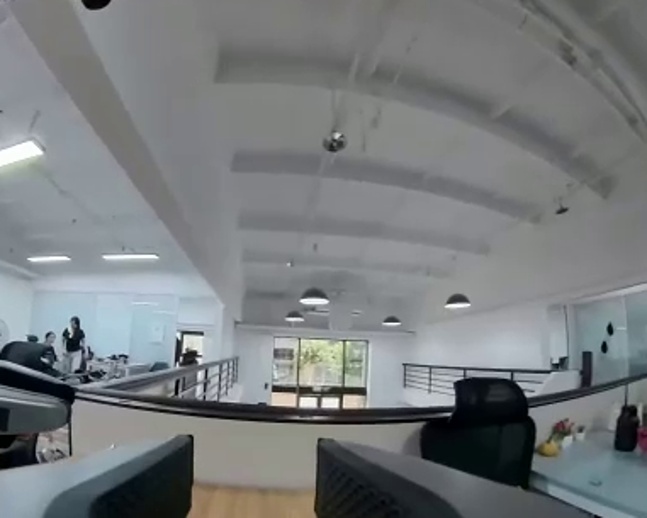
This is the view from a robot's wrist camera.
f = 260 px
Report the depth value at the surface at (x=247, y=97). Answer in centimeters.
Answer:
255.2 centimeters
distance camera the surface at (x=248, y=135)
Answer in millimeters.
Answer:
3104 millimeters
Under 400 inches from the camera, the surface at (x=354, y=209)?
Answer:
Yes
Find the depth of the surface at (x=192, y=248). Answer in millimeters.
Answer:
2341 millimeters
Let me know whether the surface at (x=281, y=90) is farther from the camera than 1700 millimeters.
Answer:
Yes
